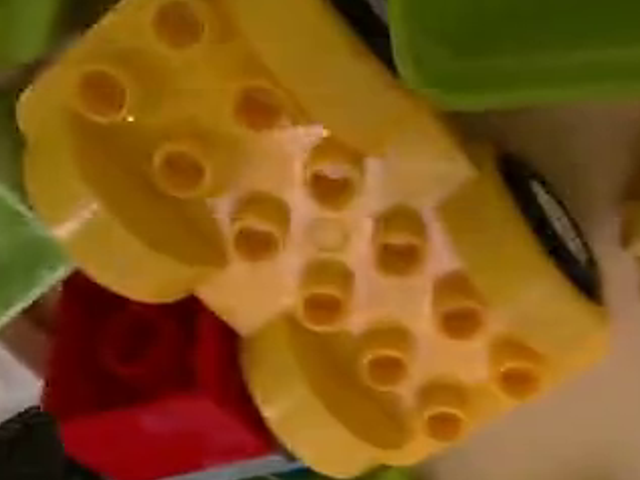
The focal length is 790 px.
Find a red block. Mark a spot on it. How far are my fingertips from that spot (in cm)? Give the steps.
Where the fingertips would meet: at (408, 446), depth ≈ 9.5 cm
Red block: at (148, 400), depth ≈ 13.2 cm
Forward = object depth − fingertip depth = 13.2 − 9.5 = 3.7 cm
Right of the fingertips ≈ -4.4 cm
Down from the fingertips ≈ 0.6 cm
Straight-line distance = √(forward² + right² + down²) = √(3.7² + (-4.4)² + 0.6²) = 5.8 cm
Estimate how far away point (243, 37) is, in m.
0.112
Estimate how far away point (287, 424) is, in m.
0.133
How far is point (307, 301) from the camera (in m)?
0.131
